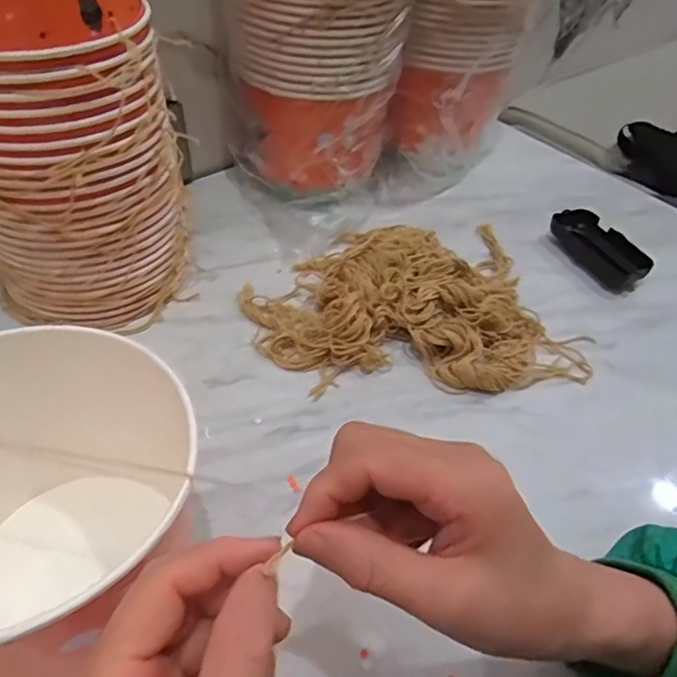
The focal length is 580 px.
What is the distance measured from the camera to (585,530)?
1.338 feet

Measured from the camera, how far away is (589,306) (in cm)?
55.6

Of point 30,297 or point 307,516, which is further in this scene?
point 30,297

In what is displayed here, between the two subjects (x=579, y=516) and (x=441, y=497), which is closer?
(x=441, y=497)

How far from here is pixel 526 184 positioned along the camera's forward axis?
70.9 cm

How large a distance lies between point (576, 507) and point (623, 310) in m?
0.229

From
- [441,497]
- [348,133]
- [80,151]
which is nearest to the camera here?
[441,497]

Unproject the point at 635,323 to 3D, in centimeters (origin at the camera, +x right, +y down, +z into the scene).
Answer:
(27.9, -1.4, 54.5)

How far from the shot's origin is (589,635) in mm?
232

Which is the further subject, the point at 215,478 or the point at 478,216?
the point at 478,216

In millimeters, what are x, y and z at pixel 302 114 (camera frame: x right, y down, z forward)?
(-36, -219, 568)

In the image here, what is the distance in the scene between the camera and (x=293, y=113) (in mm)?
571

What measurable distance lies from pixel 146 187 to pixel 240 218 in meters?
0.183

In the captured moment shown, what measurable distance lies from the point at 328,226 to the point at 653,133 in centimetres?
59.7

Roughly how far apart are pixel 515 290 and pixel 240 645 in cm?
43.6

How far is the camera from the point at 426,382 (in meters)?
0.481

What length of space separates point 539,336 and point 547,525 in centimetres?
17.4

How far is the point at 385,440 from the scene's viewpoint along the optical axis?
233mm

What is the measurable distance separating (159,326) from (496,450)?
0.298 metres

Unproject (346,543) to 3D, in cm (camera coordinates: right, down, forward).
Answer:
(0.3, 7.9, 22.5)

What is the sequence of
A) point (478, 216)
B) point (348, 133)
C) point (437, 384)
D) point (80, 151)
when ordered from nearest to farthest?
point (80, 151), point (437, 384), point (348, 133), point (478, 216)

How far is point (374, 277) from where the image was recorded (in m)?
0.509

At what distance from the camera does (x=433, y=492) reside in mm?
219
